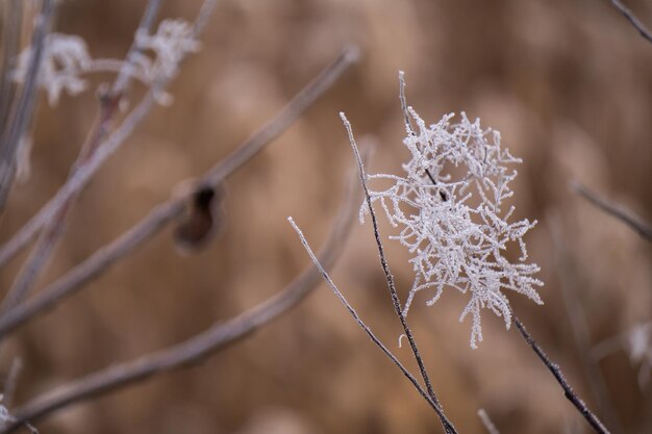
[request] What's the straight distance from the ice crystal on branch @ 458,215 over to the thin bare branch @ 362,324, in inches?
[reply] 1.3 inches
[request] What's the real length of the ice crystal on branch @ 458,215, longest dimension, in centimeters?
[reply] 5.5 centimeters
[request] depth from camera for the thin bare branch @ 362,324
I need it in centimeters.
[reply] 22.4 centimeters
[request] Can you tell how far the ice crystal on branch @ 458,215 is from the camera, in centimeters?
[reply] 23.4 centimeters
